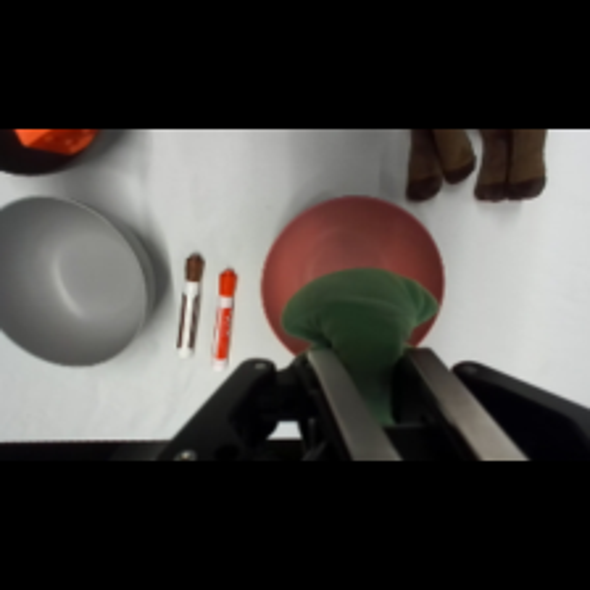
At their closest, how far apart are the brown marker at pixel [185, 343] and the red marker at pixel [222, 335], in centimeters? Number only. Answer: 2.1
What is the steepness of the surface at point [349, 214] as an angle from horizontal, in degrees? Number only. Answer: 62
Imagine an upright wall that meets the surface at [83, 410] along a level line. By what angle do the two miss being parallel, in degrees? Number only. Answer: 90
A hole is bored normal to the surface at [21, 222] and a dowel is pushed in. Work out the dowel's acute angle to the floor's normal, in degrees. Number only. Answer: 65
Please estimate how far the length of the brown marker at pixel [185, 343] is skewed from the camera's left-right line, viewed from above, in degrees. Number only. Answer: 79
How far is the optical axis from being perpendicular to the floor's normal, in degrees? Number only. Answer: 75
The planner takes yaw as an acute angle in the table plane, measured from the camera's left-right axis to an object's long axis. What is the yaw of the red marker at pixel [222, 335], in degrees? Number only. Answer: 82
